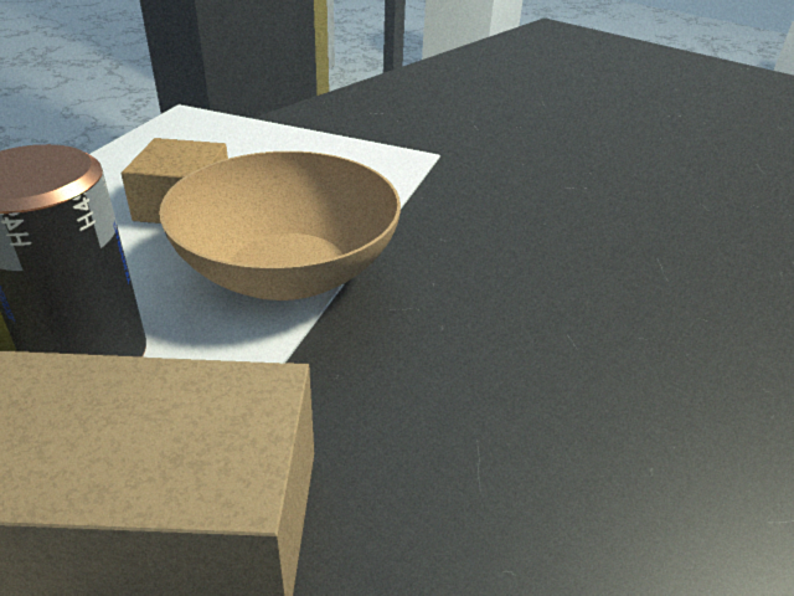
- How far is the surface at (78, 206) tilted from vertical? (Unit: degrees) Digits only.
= 0
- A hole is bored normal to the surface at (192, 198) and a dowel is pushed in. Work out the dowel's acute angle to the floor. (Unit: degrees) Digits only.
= 23
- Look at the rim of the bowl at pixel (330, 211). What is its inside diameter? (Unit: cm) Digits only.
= 15.4
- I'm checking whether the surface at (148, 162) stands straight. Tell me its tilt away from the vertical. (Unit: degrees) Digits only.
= 90
